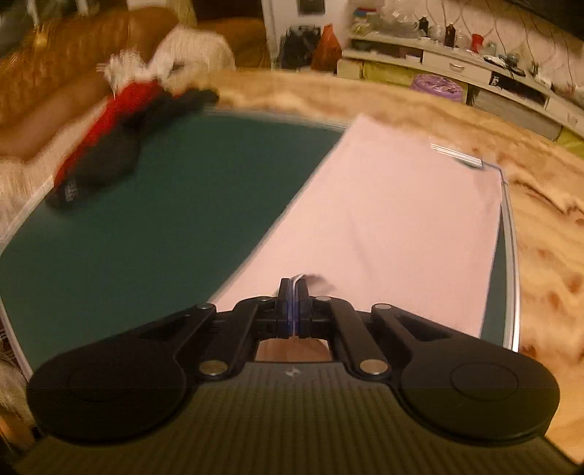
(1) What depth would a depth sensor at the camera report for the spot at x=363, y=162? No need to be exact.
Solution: 35 cm
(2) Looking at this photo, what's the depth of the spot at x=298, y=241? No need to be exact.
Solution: 27 cm
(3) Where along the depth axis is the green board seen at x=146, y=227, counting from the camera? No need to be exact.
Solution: 32 cm
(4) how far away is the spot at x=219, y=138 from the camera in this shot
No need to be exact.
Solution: 43 cm
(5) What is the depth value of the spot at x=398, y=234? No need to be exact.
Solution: 27 cm
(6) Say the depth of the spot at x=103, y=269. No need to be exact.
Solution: 28 cm
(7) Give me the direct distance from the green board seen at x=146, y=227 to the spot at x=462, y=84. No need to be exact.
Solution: 192 cm
